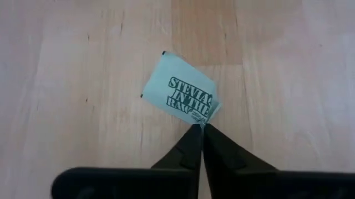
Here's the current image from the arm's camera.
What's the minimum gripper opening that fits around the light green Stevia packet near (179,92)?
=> About 3.2 centimetres
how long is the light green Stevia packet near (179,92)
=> About 4.5 centimetres
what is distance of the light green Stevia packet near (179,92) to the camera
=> About 10.7 centimetres
